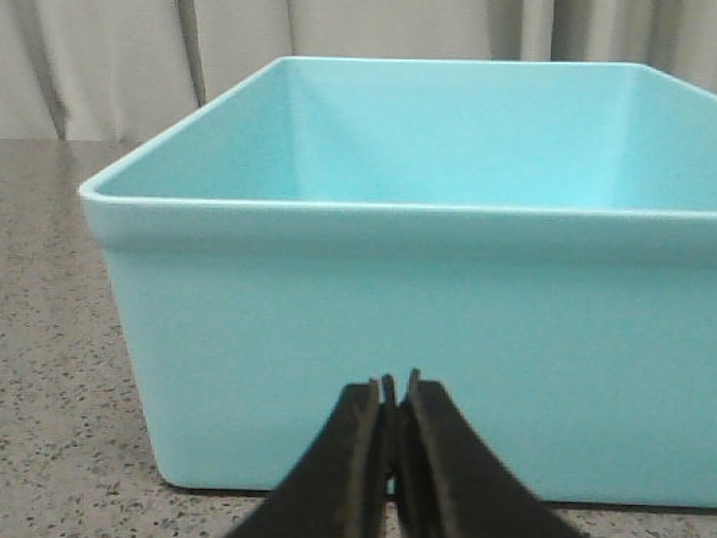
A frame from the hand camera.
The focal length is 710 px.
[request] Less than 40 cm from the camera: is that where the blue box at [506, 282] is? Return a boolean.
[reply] true
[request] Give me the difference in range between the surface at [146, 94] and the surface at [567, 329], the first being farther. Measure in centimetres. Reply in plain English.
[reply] Depth difference is 47 cm.
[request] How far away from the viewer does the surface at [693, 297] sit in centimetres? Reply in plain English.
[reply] That's 19 cm.
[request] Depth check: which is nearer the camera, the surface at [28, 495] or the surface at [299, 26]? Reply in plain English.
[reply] The closer one is the surface at [28, 495].
